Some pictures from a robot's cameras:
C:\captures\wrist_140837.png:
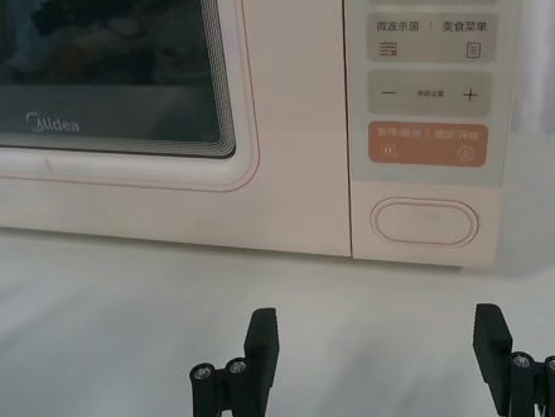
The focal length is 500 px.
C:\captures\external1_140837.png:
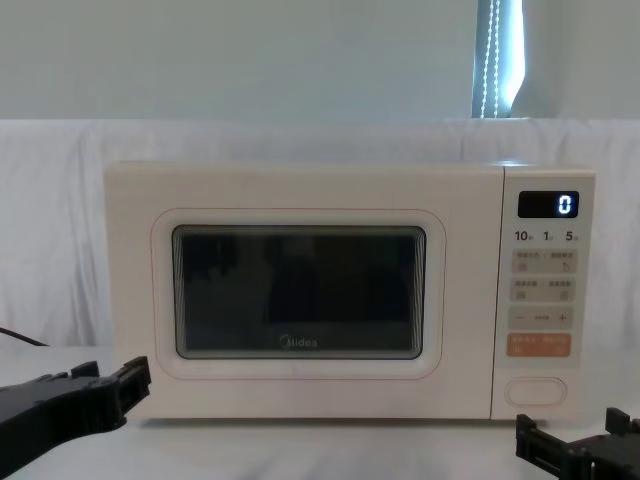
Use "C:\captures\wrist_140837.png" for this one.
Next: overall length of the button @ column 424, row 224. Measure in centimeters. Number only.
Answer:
5.7
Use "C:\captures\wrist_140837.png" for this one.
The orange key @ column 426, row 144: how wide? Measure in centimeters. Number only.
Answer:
2.2
